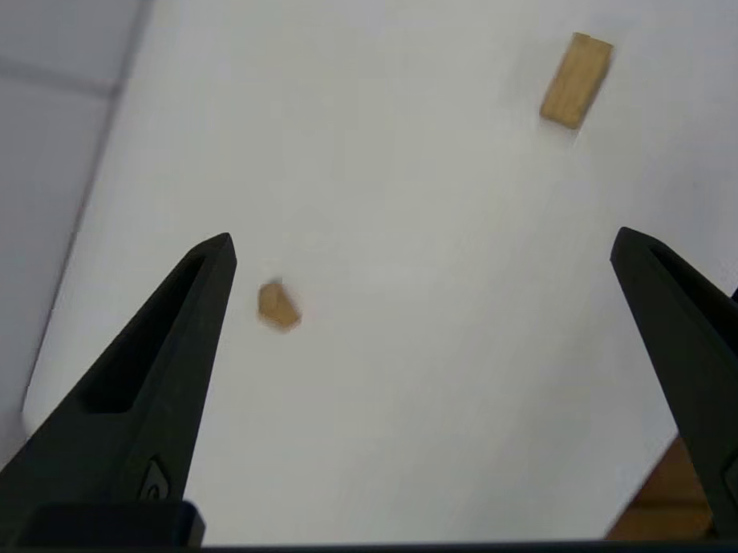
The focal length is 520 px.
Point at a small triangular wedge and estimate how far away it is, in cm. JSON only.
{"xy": [278, 304], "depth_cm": 49.2}
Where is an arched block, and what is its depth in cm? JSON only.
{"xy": [577, 81], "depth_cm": 36.4}
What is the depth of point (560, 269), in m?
0.421
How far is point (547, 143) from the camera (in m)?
0.410
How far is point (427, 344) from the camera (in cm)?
46.1
